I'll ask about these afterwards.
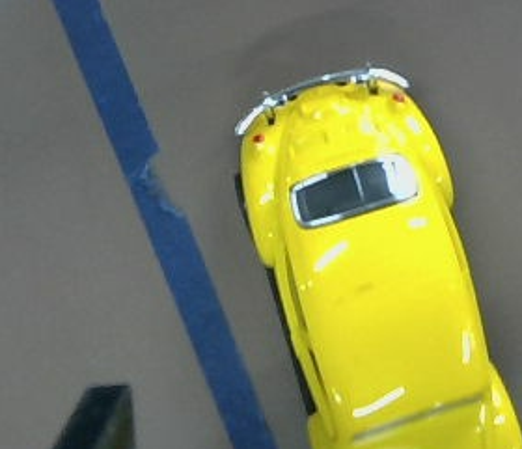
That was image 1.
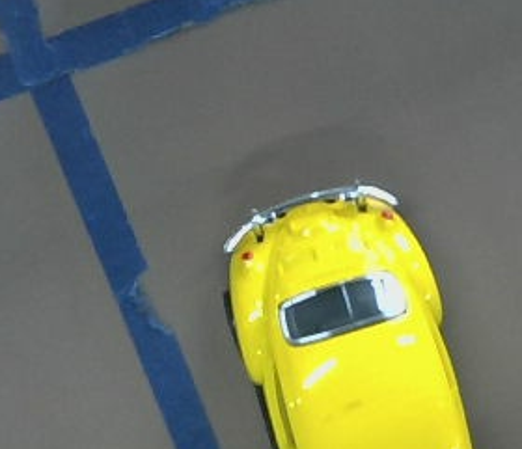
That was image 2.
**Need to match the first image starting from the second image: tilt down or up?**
Down

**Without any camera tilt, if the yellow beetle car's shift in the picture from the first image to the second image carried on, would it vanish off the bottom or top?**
Bottom

